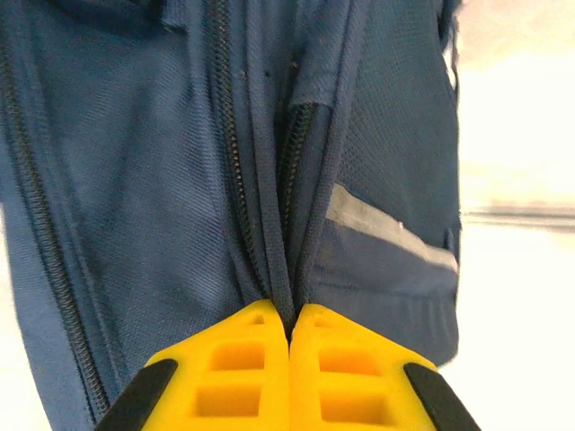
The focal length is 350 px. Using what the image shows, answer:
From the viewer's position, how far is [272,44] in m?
0.088

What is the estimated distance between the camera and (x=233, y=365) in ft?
0.235

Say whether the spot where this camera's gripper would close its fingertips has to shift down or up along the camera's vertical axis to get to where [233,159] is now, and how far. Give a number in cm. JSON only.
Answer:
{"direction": "up", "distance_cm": 4.3}

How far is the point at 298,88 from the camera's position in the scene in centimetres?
9.0

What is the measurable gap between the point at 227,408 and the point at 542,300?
718 millimetres

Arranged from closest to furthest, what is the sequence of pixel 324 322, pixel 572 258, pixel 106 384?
pixel 324 322 < pixel 106 384 < pixel 572 258

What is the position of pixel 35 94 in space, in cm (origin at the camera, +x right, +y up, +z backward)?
(-6.8, 3.3, -9.5)

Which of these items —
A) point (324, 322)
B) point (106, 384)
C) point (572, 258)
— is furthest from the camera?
point (572, 258)

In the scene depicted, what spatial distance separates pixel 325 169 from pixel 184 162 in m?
0.037

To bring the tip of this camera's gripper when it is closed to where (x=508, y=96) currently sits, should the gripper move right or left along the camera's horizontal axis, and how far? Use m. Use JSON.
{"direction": "right", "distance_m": 0.314}

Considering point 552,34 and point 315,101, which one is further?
point 552,34

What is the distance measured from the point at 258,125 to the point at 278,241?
0.095 ft

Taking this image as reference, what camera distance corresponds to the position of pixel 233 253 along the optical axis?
0.091 meters

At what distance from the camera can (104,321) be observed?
4.13 inches

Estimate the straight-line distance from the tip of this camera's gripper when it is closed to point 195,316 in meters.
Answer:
0.027

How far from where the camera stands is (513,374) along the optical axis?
1.867ft

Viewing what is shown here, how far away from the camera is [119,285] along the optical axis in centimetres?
10.4

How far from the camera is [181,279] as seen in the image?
0.320 ft

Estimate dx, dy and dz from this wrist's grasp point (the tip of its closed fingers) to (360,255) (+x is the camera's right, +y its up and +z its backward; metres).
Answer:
(0.027, 0.014, -0.035)

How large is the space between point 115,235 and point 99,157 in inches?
0.90

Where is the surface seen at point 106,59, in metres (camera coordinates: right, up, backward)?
(-0.051, 0.043, -0.098)

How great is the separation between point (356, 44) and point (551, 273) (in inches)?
28.08

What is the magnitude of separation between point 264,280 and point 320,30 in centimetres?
6.6

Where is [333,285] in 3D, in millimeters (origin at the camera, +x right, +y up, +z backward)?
(16, -25, -121)

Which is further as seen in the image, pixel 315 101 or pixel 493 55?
pixel 493 55

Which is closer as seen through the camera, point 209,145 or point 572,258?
point 209,145

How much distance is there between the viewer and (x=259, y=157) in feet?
0.280
